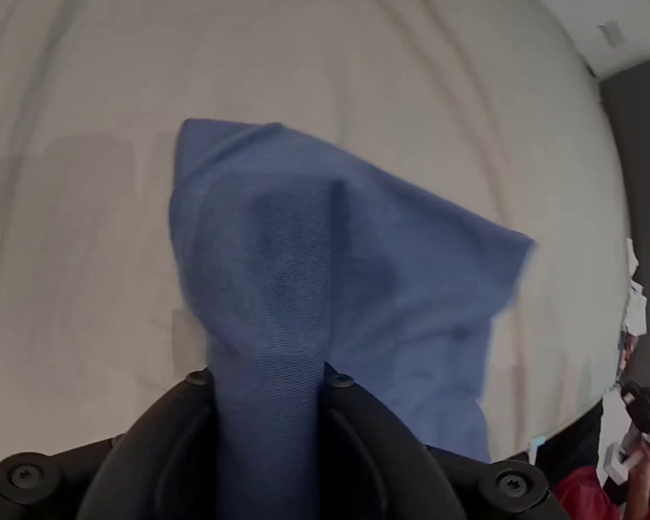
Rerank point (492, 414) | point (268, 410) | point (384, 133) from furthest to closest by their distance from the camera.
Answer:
point (492, 414) > point (384, 133) > point (268, 410)

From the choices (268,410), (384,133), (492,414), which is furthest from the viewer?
(492,414)

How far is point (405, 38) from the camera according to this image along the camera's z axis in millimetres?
219

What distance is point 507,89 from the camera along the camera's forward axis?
0.313m

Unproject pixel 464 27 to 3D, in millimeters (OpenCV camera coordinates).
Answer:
(198, -290, 285)

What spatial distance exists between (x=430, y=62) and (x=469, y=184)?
119mm

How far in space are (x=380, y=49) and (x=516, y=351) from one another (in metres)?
0.326

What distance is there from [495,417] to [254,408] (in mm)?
313

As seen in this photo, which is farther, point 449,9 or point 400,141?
point 449,9

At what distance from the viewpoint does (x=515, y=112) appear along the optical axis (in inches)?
12.40

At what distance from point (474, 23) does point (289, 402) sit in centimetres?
49.1

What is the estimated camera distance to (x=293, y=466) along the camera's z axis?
87mm

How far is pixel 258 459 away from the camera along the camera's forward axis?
85mm

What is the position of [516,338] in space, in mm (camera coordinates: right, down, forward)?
(209, 87, 281)

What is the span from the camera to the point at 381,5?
0.211 m

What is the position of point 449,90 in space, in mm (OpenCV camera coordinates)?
(124, -155, 240)

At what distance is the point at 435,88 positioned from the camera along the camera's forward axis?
229 millimetres

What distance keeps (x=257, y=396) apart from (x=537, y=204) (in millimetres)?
386

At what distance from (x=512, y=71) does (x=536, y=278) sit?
0.974 feet

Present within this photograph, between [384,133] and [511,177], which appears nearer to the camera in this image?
[384,133]

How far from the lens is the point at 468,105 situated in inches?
9.96

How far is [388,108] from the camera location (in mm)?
200
